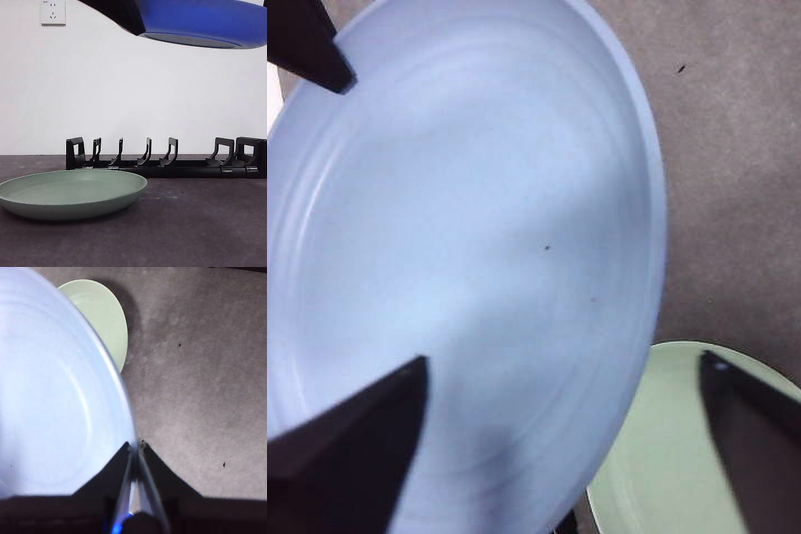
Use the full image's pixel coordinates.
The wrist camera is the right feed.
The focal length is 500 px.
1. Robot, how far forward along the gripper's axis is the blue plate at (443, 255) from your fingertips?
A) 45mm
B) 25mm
A) 45mm
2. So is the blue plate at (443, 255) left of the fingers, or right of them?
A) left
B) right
A) left
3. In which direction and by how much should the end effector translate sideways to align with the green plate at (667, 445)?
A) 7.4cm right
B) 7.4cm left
A) 7.4cm right
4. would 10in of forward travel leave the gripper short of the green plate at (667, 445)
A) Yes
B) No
B) No
